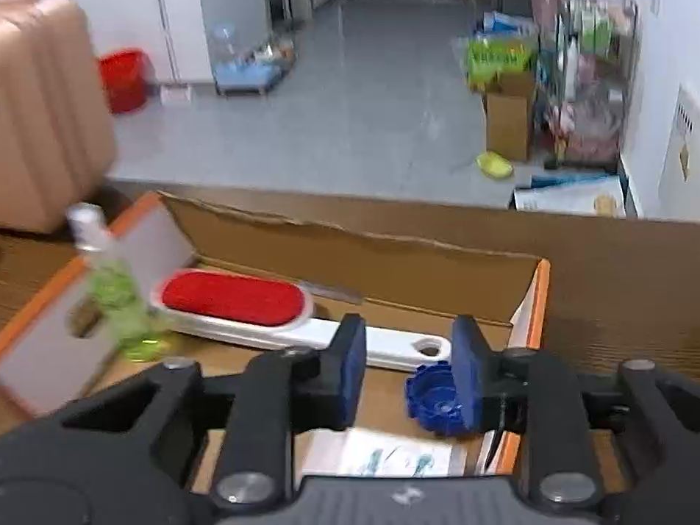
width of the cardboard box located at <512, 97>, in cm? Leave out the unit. 17.4
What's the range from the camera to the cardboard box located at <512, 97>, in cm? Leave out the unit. 198.6
